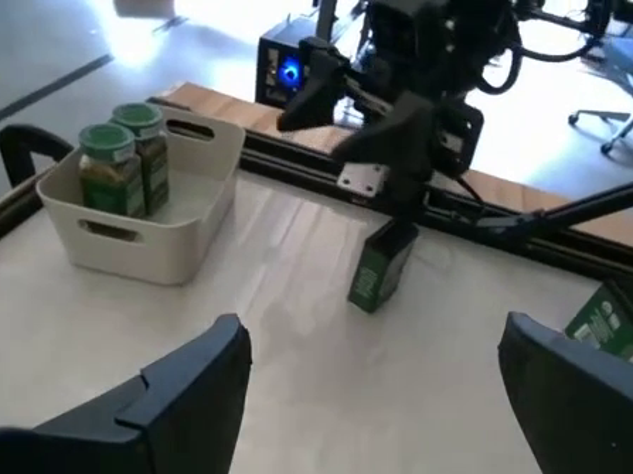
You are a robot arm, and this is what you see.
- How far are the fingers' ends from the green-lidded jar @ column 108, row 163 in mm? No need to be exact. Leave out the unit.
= 364
